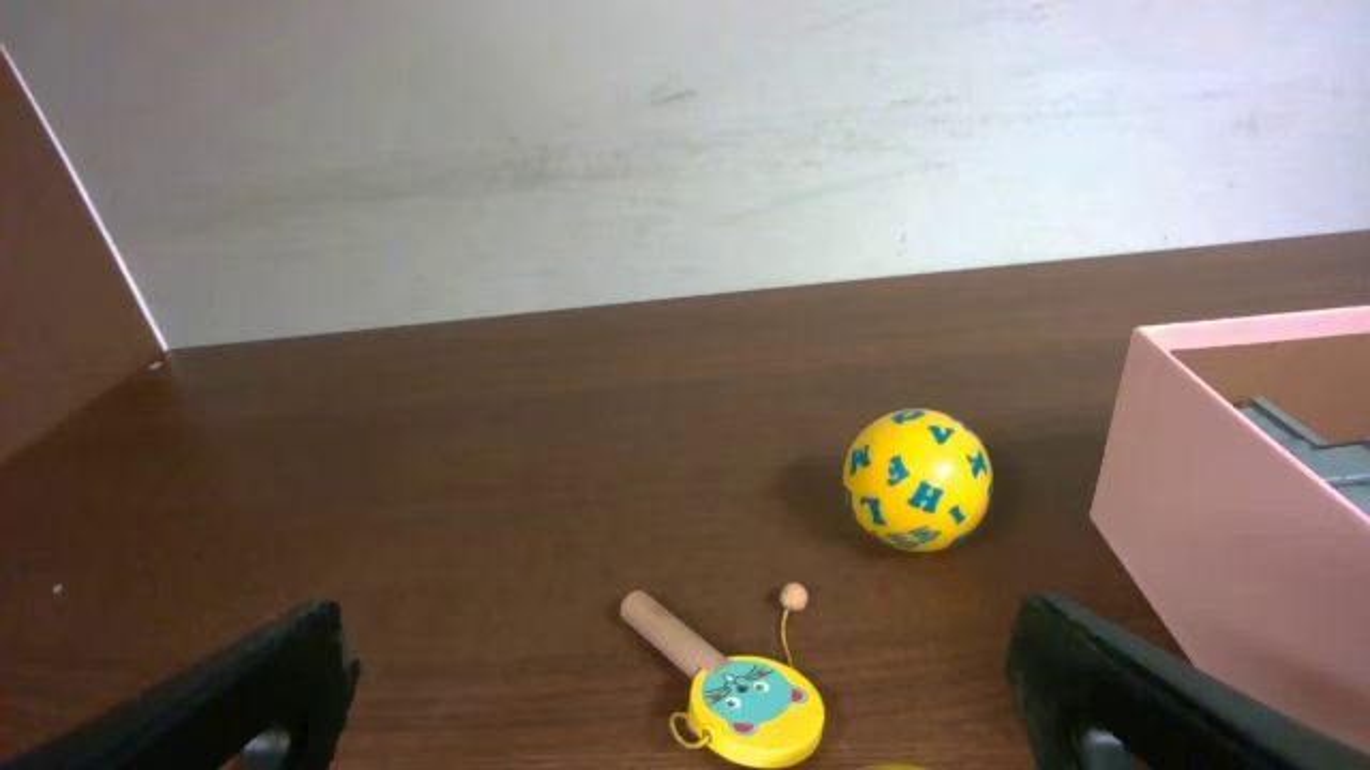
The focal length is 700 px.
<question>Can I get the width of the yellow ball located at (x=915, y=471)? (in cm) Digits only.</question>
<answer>6.7</answer>
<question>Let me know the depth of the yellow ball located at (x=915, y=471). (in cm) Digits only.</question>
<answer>31.4</answer>
